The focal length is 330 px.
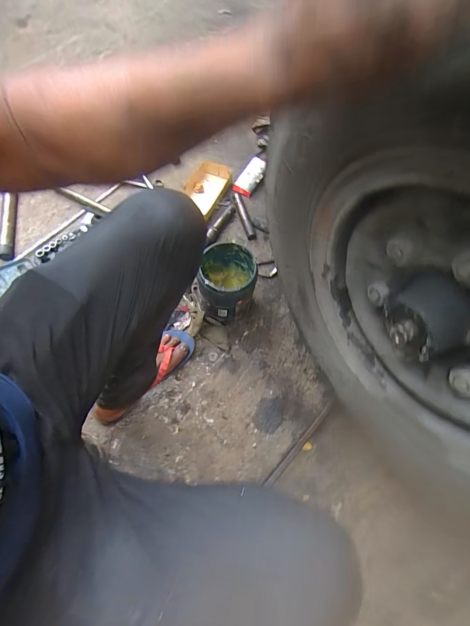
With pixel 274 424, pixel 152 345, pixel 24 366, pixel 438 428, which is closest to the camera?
pixel 24 366

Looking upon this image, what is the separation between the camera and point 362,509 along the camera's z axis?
2.248 feet

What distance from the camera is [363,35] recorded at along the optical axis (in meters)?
0.120

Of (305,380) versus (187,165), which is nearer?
(305,380)

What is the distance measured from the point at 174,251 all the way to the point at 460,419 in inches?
17.51

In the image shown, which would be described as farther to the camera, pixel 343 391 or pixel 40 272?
pixel 343 391

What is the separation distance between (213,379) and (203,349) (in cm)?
7.9

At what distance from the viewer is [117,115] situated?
0.709 feet

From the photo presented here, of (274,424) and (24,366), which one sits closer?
(24,366)

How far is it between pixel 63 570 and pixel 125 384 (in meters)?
0.334

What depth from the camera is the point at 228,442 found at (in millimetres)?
721

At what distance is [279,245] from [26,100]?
1.384ft

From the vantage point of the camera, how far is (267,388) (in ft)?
2.527

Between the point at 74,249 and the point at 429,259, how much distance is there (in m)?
0.431

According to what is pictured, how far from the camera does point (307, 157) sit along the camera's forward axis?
419 mm

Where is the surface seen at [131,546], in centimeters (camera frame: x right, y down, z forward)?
(-10.1, 22.8, 31.9)

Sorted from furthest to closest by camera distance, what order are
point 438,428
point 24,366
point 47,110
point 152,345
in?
point 152,345 → point 438,428 → point 24,366 → point 47,110

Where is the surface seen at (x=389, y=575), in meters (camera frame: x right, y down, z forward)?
(0.305, 0.517, 0.642)

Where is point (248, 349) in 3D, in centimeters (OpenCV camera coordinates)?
(3.2, 8.9, 80.3)

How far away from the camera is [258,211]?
3.161ft

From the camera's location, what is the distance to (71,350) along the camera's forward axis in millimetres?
402

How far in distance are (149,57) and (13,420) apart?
0.360 m

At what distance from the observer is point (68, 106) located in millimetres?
231
